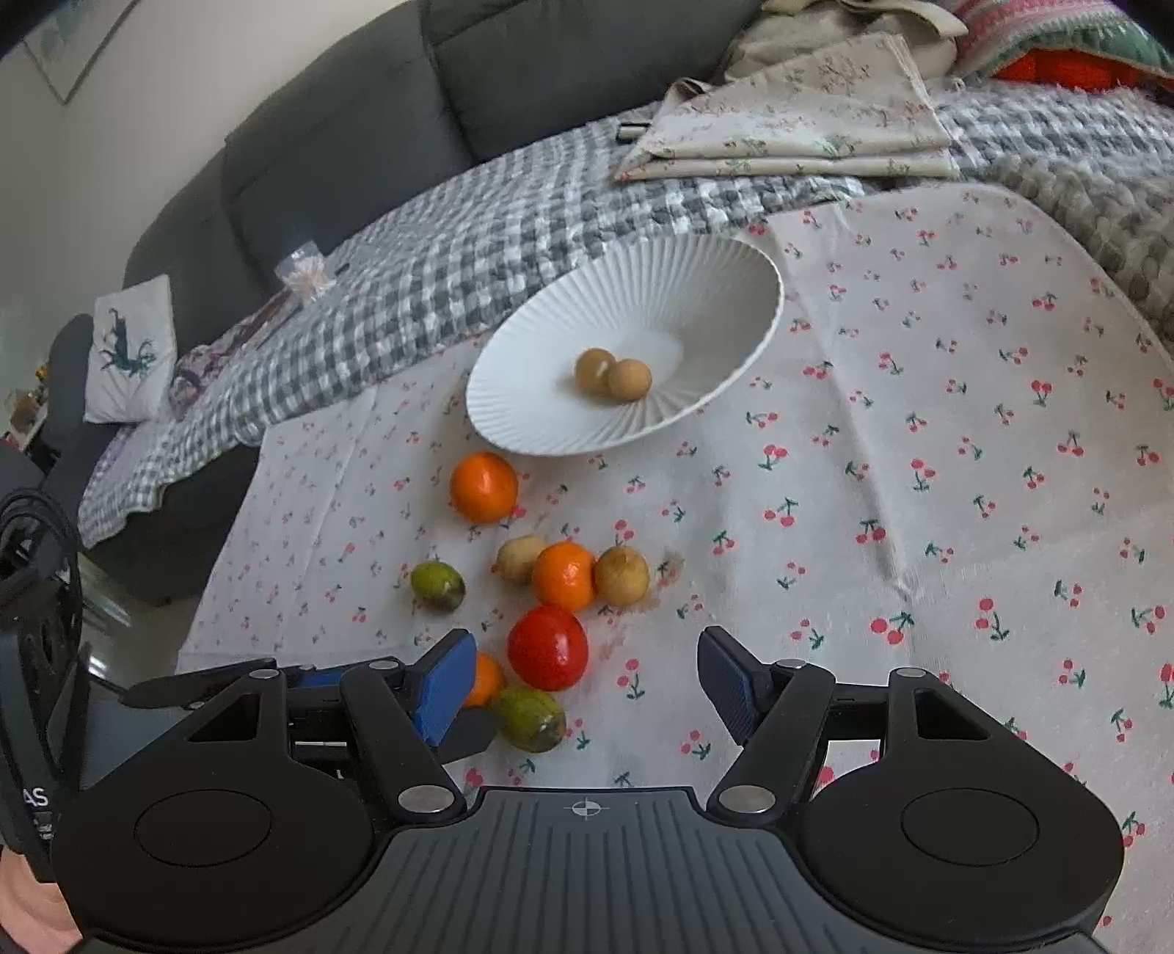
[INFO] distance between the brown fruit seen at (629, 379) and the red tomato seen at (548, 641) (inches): 6.6
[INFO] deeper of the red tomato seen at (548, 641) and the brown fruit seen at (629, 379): brown fruit
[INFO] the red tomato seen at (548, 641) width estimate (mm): 37
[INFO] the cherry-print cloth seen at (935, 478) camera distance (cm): 21.6
